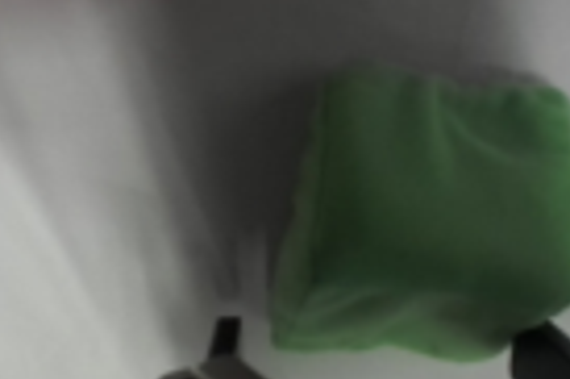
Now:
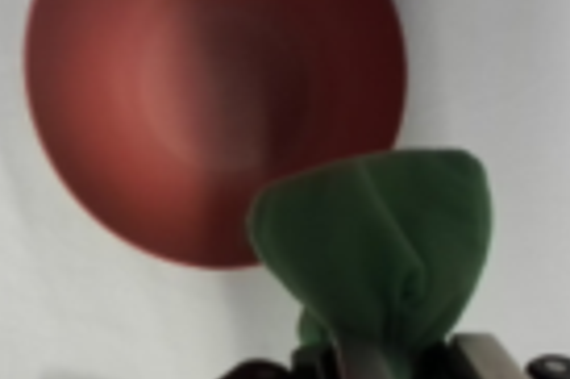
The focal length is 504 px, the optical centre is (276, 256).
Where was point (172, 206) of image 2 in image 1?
out of view
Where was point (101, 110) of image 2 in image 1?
out of view
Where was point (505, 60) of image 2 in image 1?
out of view
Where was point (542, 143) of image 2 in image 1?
out of view
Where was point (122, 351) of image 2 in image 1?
out of view
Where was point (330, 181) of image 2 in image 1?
moved
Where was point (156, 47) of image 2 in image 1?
out of view
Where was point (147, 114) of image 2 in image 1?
out of view
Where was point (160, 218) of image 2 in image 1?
out of view
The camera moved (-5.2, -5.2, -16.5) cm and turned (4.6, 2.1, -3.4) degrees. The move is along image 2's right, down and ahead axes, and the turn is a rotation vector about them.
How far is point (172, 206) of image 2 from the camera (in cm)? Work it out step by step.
In image 1: out of view, so can't triangulate
Depth ≈ 27.6 cm
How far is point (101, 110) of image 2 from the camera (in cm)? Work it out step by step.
In image 1: out of view, so can't triangulate
Depth ≈ 26.9 cm
